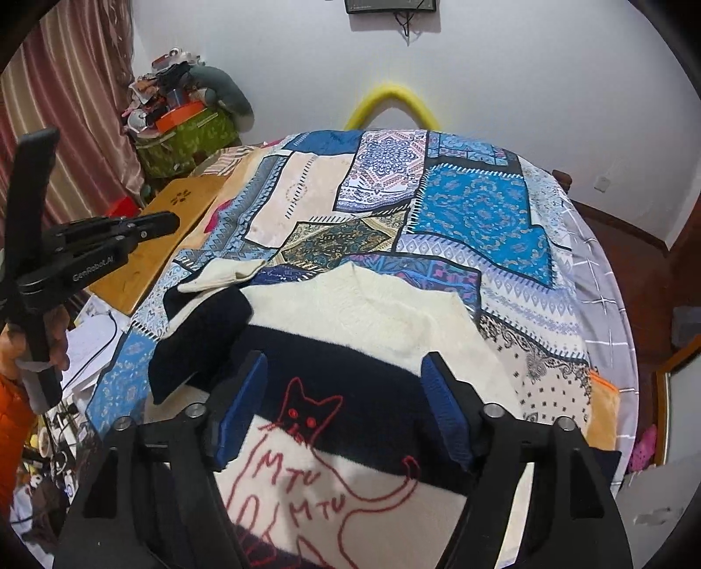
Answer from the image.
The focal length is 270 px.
From the camera, how far is pixel (523, 91)? Answer in metres. -> Somewhere near 0.789 metres.
From the camera, how far is pixel (307, 230)? Answer in metres. -> Somewhere near 0.532 metres.
From the camera, how far is pixel (417, 116)? Answer in metres. -> Somewhere near 1.123 metres.
